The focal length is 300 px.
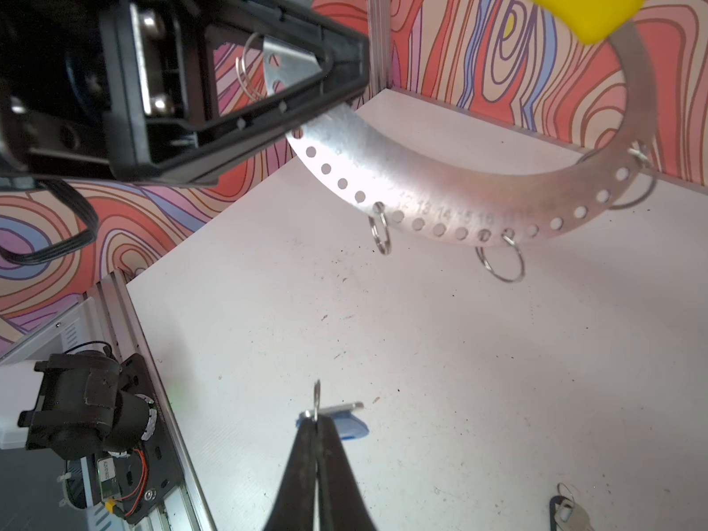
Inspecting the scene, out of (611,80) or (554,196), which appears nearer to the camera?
(554,196)

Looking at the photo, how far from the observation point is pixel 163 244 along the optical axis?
57.4 centimetres

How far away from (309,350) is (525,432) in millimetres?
250

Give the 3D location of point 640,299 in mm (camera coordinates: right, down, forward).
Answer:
(324, 37, 395)

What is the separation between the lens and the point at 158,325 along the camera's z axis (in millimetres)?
450

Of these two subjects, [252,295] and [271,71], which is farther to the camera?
[252,295]

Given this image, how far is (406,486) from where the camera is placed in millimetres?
314

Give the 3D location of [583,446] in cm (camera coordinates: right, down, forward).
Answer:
(21.7, 16.4, 32.2)

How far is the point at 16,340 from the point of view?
0.461 meters

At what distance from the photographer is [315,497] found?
6.6cm

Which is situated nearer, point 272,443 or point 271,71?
point 271,71

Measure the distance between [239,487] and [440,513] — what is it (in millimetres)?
214

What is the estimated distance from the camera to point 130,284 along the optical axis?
50.6cm

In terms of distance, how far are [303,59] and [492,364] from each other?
0.365m

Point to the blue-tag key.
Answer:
[348,425]

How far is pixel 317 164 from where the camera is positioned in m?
0.111

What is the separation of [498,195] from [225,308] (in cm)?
43.5

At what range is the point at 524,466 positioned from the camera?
31.7 cm
